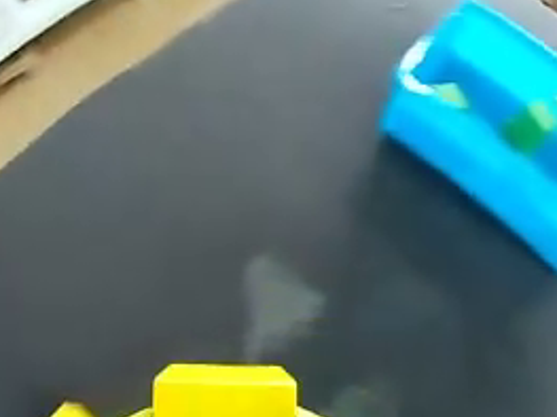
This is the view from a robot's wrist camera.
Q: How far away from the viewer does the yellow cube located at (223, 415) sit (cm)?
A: The yellow cube located at (223, 415) sits about 9.6 cm away.
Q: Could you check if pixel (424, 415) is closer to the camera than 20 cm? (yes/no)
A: no
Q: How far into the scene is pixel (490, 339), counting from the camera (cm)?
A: Looks like 30.6 cm.
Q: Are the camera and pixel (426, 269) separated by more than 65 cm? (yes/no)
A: no
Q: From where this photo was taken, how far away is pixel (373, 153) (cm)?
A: Estimated at 37.3 cm.
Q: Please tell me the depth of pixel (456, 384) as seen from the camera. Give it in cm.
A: Pixel (456, 384) sits about 28.9 cm away.
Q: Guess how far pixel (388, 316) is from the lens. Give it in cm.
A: I'd estimate 30.9 cm.
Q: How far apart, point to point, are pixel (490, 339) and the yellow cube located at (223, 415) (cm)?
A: Straight line: 28.0 cm.
